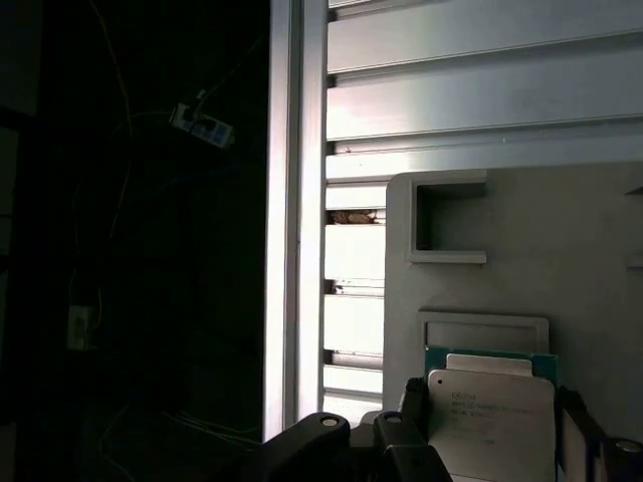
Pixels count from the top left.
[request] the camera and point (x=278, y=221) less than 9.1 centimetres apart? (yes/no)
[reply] No.
